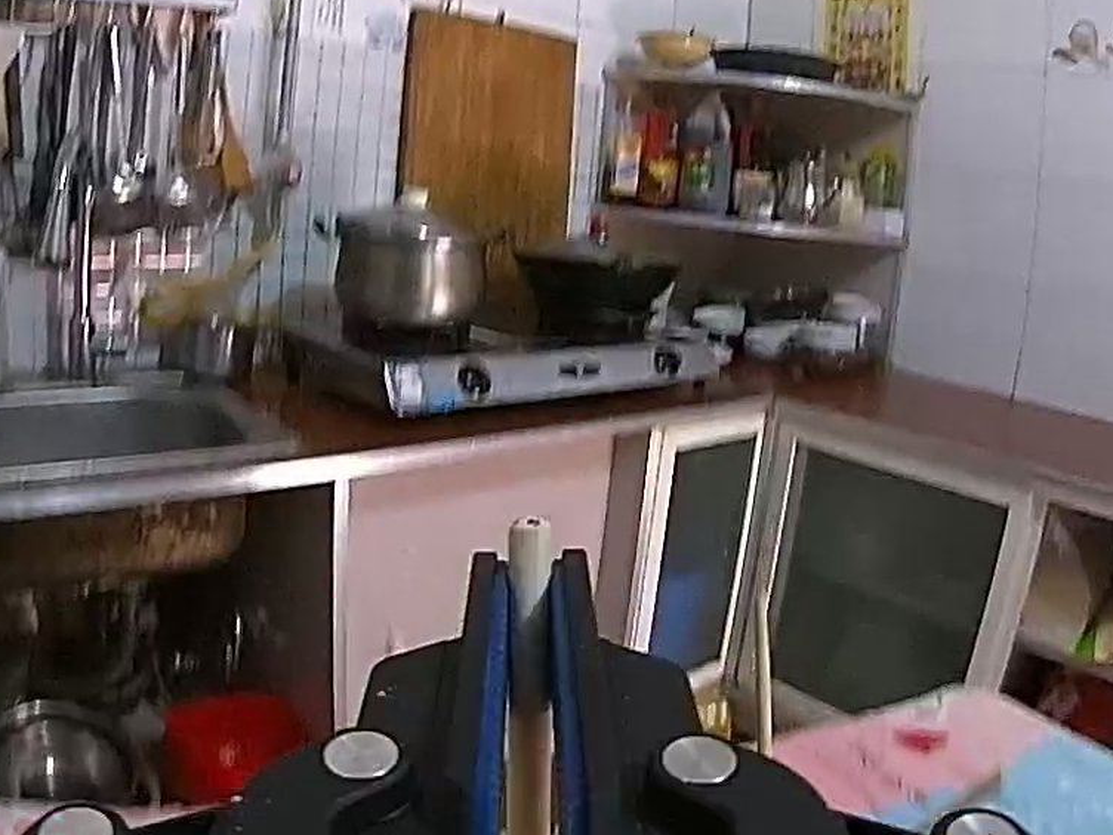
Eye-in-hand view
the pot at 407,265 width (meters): 0.23
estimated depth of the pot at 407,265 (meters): 1.36
